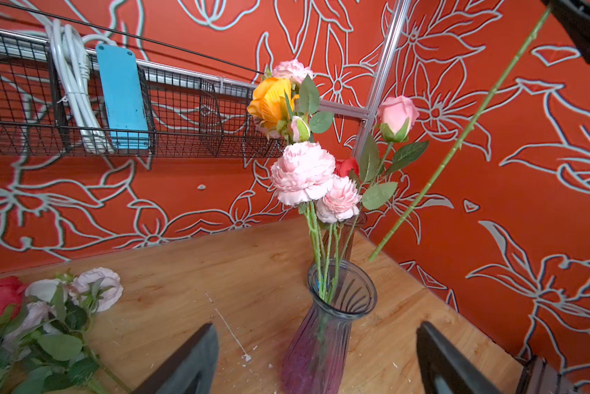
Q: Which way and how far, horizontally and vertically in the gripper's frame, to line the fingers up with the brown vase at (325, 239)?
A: You'd move 1.8cm right and 12.8cm down.
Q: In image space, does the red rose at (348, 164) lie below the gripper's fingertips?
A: No.
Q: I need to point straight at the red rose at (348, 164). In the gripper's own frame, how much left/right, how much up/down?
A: Move 5.7cm right and 3.4cm down.
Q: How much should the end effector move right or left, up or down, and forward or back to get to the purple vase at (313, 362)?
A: Estimate: 0.1cm left, 26.6cm down and 14.5cm forward.
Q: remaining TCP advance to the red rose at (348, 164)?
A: Still 30.7cm.
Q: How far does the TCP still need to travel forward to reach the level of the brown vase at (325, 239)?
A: About 24.1cm.
